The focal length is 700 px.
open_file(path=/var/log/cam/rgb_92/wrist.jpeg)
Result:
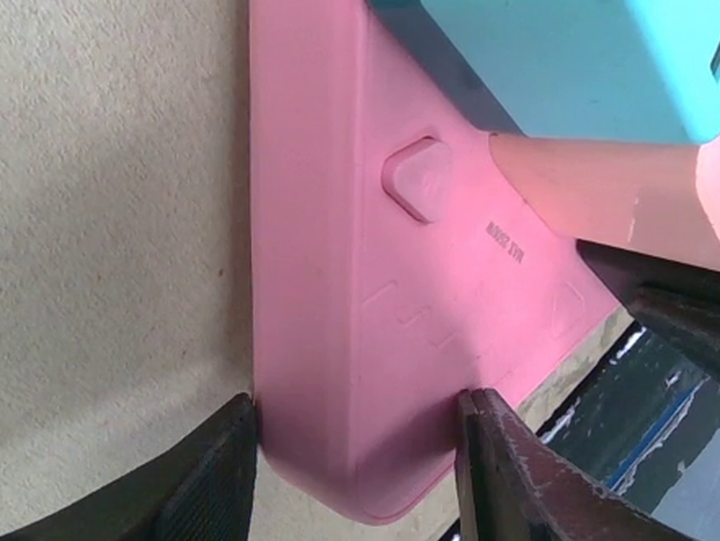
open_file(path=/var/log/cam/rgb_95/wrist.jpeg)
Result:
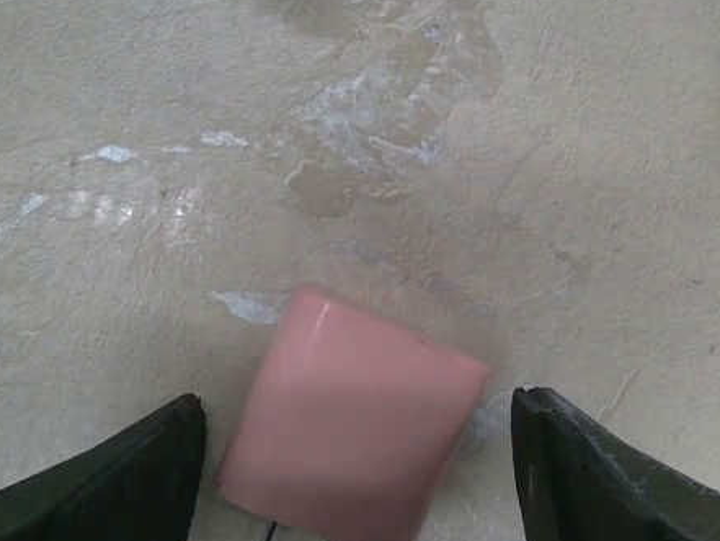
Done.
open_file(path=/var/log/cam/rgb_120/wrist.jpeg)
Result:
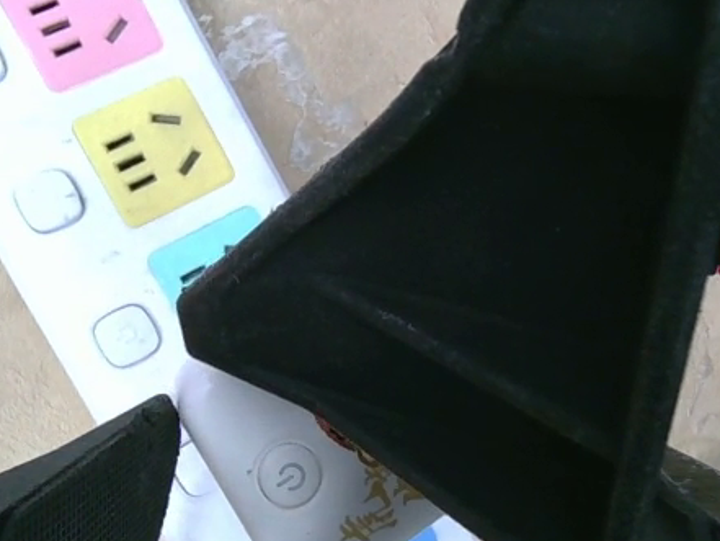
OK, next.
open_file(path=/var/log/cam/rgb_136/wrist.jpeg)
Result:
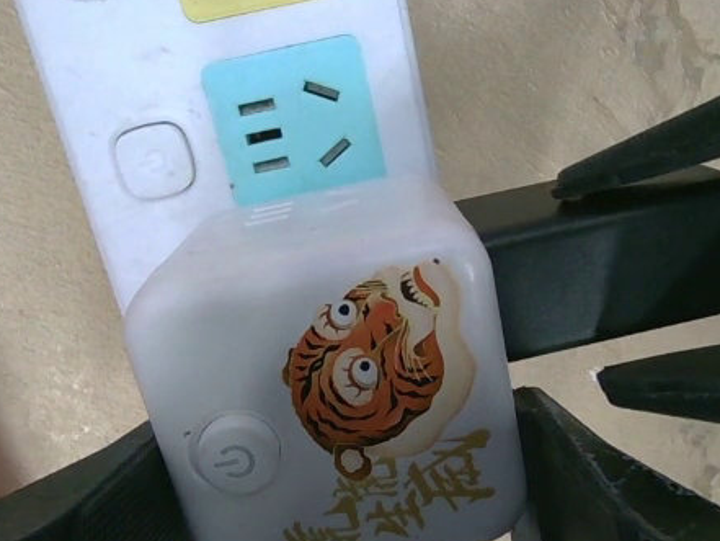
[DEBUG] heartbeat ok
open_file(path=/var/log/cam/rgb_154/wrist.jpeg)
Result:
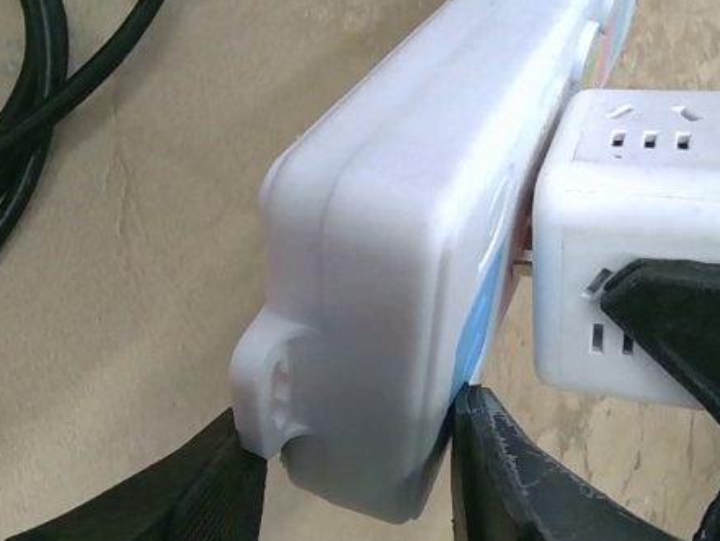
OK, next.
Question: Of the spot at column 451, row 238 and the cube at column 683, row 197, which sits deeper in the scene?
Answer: The cube at column 683, row 197, I'd say.

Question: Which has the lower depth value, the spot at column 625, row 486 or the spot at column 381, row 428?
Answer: The spot at column 381, row 428, it seems.

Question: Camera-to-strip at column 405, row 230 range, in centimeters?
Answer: Estimated at 9.2 centimetres.

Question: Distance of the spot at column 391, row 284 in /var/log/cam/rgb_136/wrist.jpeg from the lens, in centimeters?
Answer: It's roughly 10.1 centimetres from the lens.

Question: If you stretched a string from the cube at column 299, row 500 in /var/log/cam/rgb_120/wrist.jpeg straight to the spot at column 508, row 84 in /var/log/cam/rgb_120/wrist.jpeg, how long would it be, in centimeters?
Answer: About 10.2 centimetres, straight-line.

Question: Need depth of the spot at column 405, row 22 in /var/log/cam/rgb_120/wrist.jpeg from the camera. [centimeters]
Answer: It's 25.2 centimetres away.

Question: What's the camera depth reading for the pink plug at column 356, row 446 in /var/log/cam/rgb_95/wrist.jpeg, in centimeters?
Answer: Roughly 13.0 centimetres from the viewpoint.

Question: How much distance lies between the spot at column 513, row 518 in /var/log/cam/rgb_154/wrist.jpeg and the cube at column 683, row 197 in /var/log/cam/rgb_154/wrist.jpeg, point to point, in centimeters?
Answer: About 7.1 centimetres apart.

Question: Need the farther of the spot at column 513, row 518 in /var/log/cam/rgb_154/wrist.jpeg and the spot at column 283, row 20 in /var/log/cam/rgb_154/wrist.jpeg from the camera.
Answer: Farther: the spot at column 283, row 20 in /var/log/cam/rgb_154/wrist.jpeg

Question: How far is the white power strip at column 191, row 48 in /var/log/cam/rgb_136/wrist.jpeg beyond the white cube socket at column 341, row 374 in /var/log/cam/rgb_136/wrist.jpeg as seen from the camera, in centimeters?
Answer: by 4.3 centimetres

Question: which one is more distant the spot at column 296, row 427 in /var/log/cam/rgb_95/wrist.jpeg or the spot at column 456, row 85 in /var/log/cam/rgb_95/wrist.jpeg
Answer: The spot at column 456, row 85 in /var/log/cam/rgb_95/wrist.jpeg is deeper.

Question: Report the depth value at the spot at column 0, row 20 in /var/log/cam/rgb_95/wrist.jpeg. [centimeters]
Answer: 14.6 centimetres from the camera.

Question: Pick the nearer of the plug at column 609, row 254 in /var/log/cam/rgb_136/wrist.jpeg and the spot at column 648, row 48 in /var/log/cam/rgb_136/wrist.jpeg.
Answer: Closer: the plug at column 609, row 254 in /var/log/cam/rgb_136/wrist.jpeg

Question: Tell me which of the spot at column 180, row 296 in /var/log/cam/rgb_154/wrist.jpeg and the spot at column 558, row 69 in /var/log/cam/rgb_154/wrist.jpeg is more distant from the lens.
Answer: The more distant is the spot at column 180, row 296 in /var/log/cam/rgb_154/wrist.jpeg.

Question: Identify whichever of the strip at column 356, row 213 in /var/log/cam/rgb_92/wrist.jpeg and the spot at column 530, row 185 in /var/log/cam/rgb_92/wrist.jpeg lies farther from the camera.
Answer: The spot at column 530, row 185 in /var/log/cam/rgb_92/wrist.jpeg, by depth.

